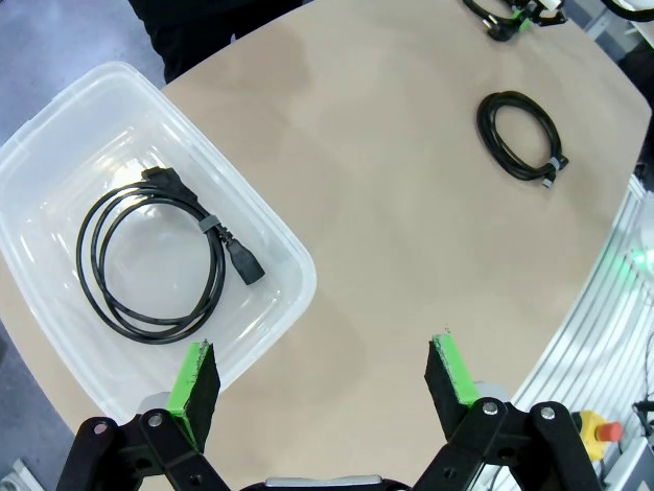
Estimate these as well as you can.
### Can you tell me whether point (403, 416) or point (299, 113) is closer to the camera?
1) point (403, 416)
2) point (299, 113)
1

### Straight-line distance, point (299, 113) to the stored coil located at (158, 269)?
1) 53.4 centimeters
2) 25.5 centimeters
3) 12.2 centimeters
2

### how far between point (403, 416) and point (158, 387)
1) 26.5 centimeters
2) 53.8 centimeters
1

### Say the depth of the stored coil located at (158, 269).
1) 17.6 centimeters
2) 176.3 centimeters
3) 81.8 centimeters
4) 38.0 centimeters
4

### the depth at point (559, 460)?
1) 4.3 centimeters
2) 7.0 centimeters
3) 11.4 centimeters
2

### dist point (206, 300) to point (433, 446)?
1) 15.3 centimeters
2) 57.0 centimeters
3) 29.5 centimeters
3

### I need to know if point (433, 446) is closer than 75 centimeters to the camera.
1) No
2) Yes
2

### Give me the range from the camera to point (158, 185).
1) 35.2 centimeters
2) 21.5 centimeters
1

